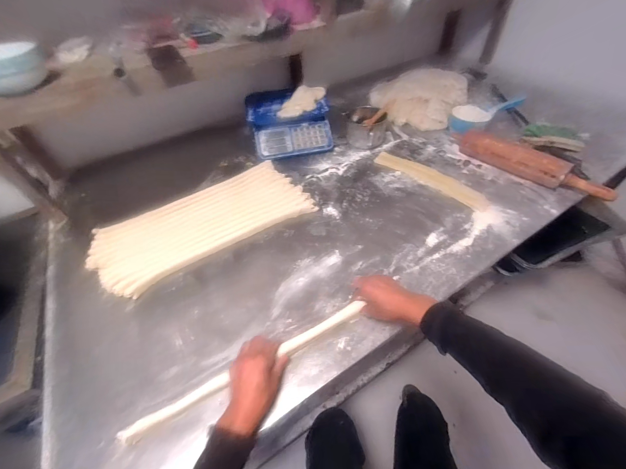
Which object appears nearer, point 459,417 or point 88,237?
point 88,237

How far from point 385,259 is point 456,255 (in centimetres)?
17.1

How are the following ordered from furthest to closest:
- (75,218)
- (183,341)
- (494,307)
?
(494,307) > (75,218) > (183,341)

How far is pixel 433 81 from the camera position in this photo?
4.032 feet

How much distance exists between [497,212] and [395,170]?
321 millimetres

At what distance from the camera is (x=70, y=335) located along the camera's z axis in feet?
1.916

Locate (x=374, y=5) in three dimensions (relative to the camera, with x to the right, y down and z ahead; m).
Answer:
(0.227, -0.839, 1.022)

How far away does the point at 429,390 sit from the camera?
3.911 ft

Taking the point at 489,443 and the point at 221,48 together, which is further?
the point at 489,443

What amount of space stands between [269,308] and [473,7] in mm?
1871

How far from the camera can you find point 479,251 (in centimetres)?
67.9

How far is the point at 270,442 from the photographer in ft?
2.346

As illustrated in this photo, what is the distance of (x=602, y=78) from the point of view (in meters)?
1.020

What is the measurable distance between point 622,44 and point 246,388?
152.1 cm

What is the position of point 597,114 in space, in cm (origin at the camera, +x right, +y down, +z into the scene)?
(104.8, -44.1, 102.8)

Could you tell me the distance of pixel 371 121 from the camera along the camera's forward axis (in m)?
1.028

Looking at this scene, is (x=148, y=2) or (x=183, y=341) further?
(x=148, y=2)

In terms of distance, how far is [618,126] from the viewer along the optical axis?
3.080 feet

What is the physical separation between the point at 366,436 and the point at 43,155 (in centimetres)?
158.9

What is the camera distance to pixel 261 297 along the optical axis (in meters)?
0.634

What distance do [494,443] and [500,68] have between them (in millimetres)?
1762

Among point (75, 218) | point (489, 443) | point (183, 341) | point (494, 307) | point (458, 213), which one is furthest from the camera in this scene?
point (494, 307)

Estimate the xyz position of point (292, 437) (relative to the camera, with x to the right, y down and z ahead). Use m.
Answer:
(-0.055, 0.537, 0.741)
